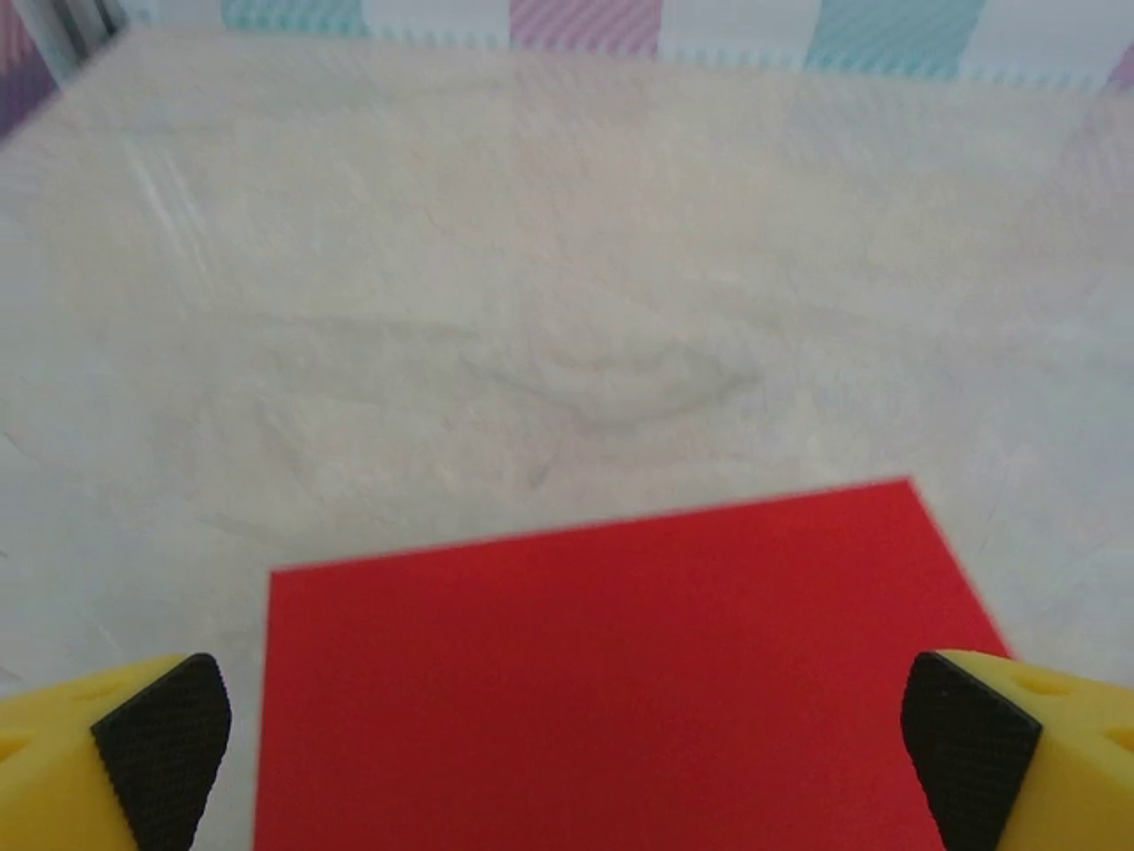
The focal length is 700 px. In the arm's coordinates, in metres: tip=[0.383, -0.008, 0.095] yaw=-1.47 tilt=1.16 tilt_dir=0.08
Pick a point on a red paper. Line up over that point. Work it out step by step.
Red paper: at (663, 683)
Spot straight below the gripper: (543, 819)
Gap right in the picture ~ 0.029 m
Gap up in the picture ~ 0.030 m
Picture right, in the arm's axes = (cos(yaw), sin(yaw)) = (cos(-1.47), sin(-1.47)) = (0.101, -0.995)
Picture up, in the arm's axes = (-sin(yaw), cos(yaw)) = (0.995, 0.101)
Move = gap right * picture right + gap up * picture up = 0.029 * (0.101, -0.995) + 0.030 * (0.995, 0.101) = (0.033, -0.026) m
Goal = tip + move = (0.383, -0.008) + (0.033, -0.026) = (0.416, -0.034) m
Distance to move = sqrt(0.033**2 + (-0.026)**2) = 0.042 m
Already lined up (within 0.02 m)? 0.042 >= 0.02, so no
